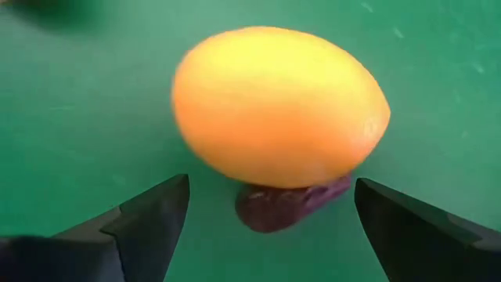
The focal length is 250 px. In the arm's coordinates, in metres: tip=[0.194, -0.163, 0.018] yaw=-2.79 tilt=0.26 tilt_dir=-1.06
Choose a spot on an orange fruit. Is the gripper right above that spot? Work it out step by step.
Orange fruit: pixel (280, 106)
Going straight down, the gripper lands at: (276, 185)
Gap right in the image ≈ 0.000 m
Gap up in the image ≈ 0.032 m
Image right, in the arm's axes = (cos(yaw), sin(yaw)) = (cos(-2.79), sin(-2.79)) = (-0.939, -0.344)
Image up, in the arm's axes = (-sin(yaw), cos(yaw)) = (0.344, -0.939)
Move = gap right * image right + gap up * image up = 0.000 * (-0.939, -0.344) + 0.032 * (0.344, -0.939) = (0.011, -0.030) m
New position = tip + move = (0.194, -0.163) + (0.011, -0.030) = (0.205, -0.193) m
Length of the move = sqrt(0.011^2 + (-0.030)^2) = 0.032 m
Lined up (within 0.02 m)? 0.032 >= 0.02, so no
